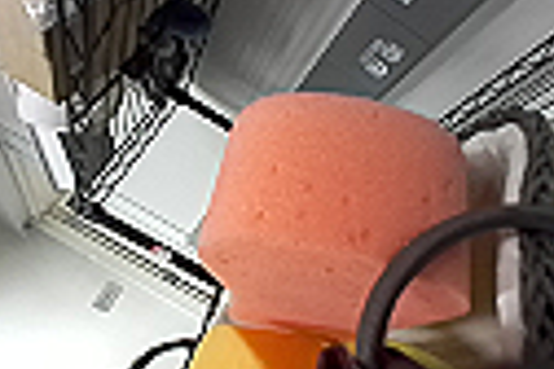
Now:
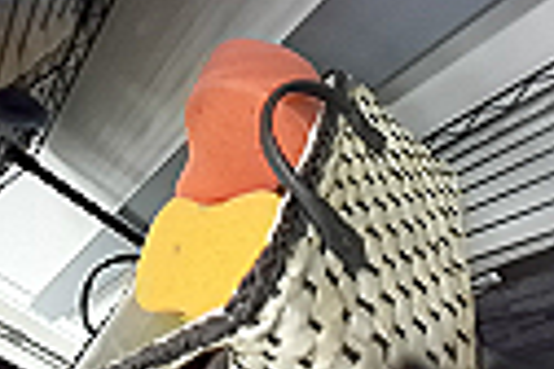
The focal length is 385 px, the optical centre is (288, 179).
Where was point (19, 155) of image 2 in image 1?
[174, 89]
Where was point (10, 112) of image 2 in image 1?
[182, 20]
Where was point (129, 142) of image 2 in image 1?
[270, 62]
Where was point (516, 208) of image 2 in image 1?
out of view
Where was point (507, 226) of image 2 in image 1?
out of view
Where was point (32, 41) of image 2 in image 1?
out of view
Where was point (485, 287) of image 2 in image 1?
out of view
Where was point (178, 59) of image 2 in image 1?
out of view
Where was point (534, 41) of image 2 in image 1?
out of view
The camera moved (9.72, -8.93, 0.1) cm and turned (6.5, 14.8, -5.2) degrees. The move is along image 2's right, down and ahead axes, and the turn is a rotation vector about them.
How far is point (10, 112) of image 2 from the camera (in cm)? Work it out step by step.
Match in image 1: (182, 20)
Lens distortion: small
Corrected for the turn = (182, 20) rotated by (-6.5, -14.8, 5.2) degrees = (86, 41)
Disparity in x = 86 - 10 = 76 px
Pixels from centre = 86 - 288 = -202 px
Depth = (focal length · move right - pixels from centre · move ahead) / disparity = (385 · 9.72 - (-202) · 0.1) / 76 = (3742.2 - (-20.2)) / 76 = 3762.4 / 76 = 49.5 cm
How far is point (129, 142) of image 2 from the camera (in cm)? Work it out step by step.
Match in image 1: (270, 62)
Lens distortion: small
Corrected for the turn = (270, 62) rotated by (-6.5, -14.8, 5.2) degrees = (178, 99)
Disparity in x = 178 - 129 = 49 px
Pixels from centre = 178 - 288 = -110 px
Depth = (focal length · move right - pixels from centre · move ahead) / disparity = (385 · 9.72 - (-110) · 0.1) / 49 = (3742.2 - (-11)) / 49 = 3753.2 / 49 = 76.6 cm
